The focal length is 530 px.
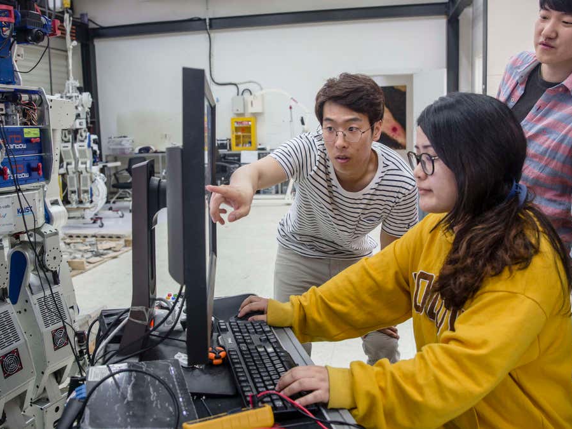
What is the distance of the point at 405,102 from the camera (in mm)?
8835

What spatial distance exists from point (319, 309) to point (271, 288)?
9.76 feet

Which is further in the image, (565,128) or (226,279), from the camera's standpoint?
(226,279)

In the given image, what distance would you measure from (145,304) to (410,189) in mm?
1031

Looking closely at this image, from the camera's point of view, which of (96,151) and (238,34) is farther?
(238,34)

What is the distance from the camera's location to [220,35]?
943 cm

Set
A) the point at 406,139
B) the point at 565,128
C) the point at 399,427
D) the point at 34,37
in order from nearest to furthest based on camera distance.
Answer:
1. the point at 399,427
2. the point at 565,128
3. the point at 34,37
4. the point at 406,139

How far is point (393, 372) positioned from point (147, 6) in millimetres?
9876

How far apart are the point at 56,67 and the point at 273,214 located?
487cm

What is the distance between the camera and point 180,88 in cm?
85

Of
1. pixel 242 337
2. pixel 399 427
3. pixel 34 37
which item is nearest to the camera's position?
pixel 399 427

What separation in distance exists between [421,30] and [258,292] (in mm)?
6340

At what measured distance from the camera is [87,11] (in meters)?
9.73

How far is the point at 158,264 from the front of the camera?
485 centimetres

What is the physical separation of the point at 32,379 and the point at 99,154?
8.29m

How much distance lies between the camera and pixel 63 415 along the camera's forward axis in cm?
95

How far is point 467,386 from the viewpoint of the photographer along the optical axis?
940mm

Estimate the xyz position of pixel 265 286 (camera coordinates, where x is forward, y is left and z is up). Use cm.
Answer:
(441, 17, -60)

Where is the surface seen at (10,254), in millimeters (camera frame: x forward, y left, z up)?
(2313, 1230, -179)

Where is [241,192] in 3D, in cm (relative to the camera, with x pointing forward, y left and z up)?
(128, 11, 5)

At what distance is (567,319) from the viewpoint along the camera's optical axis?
1.10 metres

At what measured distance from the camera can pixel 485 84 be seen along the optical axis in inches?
183
